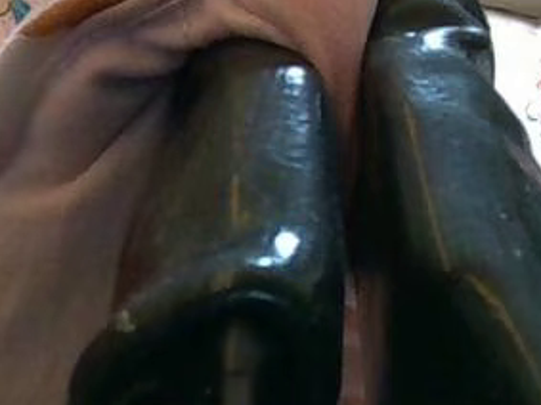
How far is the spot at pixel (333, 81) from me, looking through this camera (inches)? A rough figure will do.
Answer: 3 in
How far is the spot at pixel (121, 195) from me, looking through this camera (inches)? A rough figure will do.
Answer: 3 in
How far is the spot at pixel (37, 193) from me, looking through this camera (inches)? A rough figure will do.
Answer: 3 in
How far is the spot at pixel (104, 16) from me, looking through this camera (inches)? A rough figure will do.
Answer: 3 in
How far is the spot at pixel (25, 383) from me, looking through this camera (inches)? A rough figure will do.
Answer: 4 in
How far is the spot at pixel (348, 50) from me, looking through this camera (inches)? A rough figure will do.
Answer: 3 in
